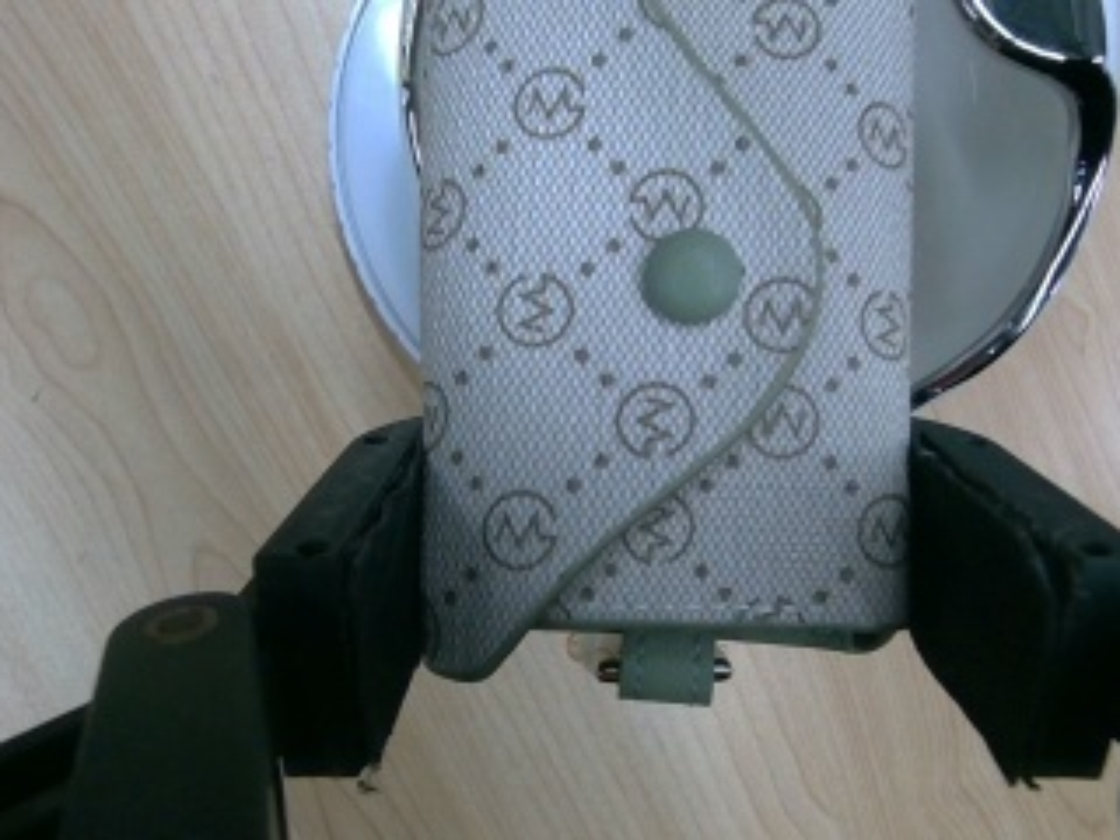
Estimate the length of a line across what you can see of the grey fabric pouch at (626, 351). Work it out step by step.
Real size ≈ 5.4 cm
Opposite edges: (425, 351), (904, 351)
Size in the image = 904 − 425 = 479 px
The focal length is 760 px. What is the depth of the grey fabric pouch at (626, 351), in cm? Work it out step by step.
Distance = focal length × real size / size in the image = 760 × 5.4 / 479 = 8.6 cm
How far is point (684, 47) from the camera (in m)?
0.083
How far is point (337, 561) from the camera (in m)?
0.066
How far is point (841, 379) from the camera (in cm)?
8.5
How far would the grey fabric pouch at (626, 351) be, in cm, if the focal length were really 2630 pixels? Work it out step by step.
Distance = focal length × real size / size in the image = 2630 × 5.4 / 479 = 29.6 cm
